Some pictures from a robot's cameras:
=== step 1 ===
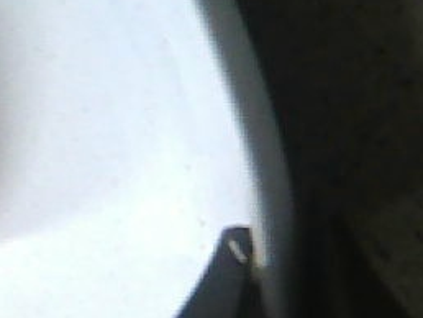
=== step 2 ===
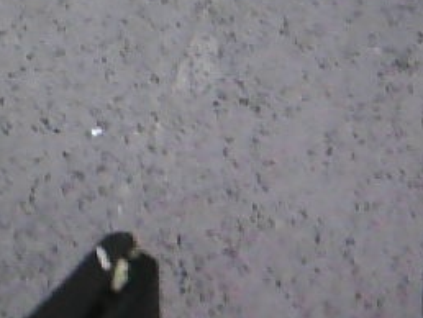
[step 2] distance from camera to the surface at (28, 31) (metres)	0.32
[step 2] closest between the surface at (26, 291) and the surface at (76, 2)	surface at (26, 291)
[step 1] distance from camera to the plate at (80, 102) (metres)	0.15
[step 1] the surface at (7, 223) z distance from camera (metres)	0.17
